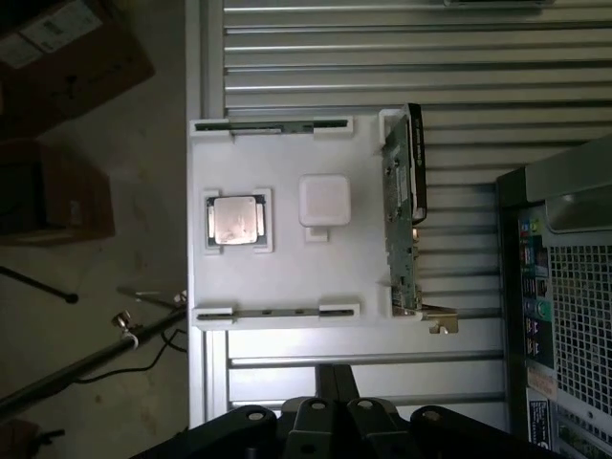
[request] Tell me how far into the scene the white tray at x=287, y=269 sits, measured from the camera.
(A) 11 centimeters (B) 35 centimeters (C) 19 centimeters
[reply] (B) 35 centimeters
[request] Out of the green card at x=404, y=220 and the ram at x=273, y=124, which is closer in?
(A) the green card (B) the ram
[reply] (A) the green card
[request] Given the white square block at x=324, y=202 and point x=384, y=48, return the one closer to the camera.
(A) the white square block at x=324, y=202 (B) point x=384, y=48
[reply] (A) the white square block at x=324, y=202
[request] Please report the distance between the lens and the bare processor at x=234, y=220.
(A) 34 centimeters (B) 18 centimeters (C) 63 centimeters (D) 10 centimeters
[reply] (A) 34 centimeters
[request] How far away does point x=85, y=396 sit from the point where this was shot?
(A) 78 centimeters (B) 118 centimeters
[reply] (B) 118 centimeters
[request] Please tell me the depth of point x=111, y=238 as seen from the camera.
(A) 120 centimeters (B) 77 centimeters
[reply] (A) 120 centimeters
